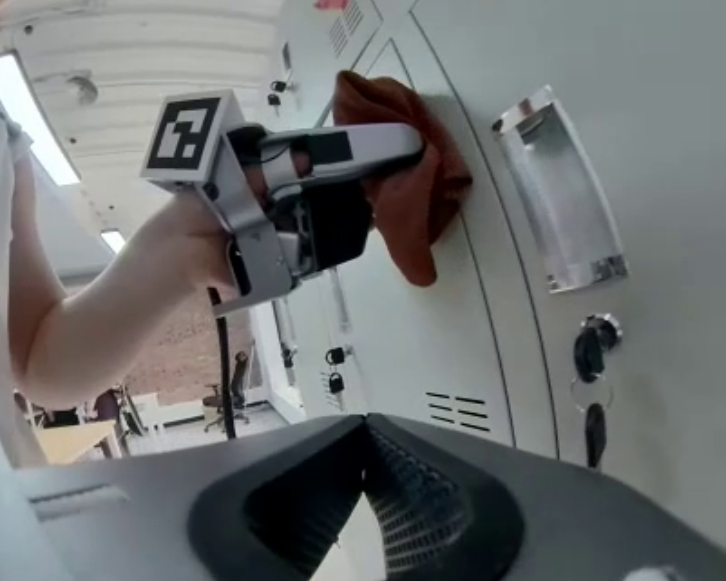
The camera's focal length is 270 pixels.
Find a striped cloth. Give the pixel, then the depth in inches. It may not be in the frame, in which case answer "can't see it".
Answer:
can't see it
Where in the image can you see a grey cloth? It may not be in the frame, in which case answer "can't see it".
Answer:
can't see it
I'd like to know the distance between the spot at pixel (337, 337) and the spot at pixel (515, 266). In inches, please.
Answer:
10.2
